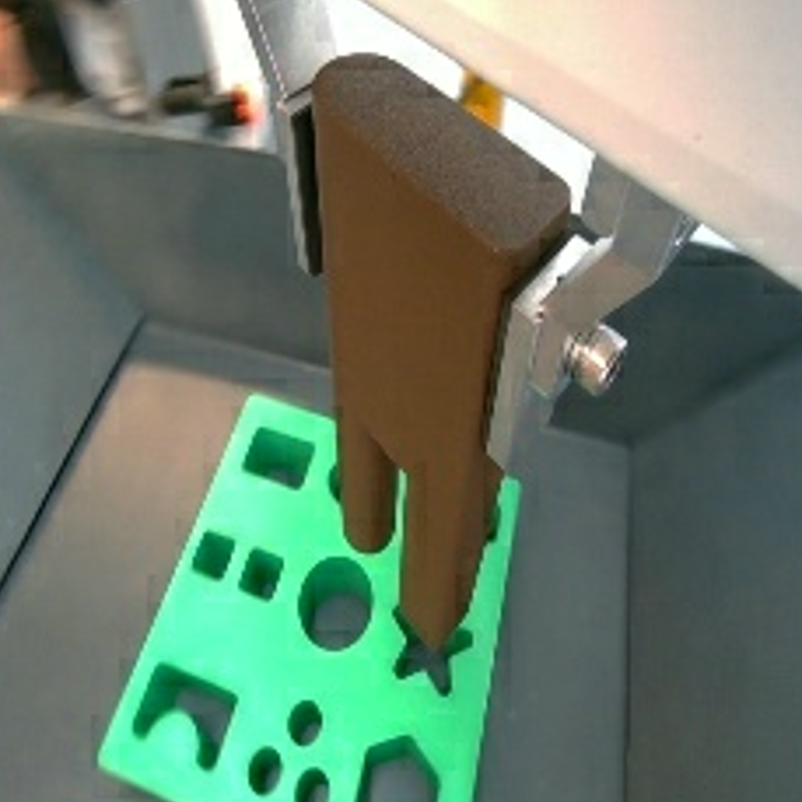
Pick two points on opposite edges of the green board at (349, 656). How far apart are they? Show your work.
Actual size ≈ 22.5 cm
Edges: (168, 595), (483, 702)
Size in pixels = √((483 − 168)² + (702 − 595)²) = 333 px
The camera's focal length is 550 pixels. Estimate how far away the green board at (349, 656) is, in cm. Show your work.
Distance from the camera = focal length × actual size / size in pixels = 550 × 22.5 / 333 = 37.2 cm
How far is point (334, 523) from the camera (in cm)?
41.0
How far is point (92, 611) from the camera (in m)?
0.435
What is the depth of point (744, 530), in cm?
37.7
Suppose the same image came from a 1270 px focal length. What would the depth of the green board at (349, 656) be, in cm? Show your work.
Distance from the camera = focal length × actual size / size in pixels = 1270 × 22.5 / 333 = 85.8 cm
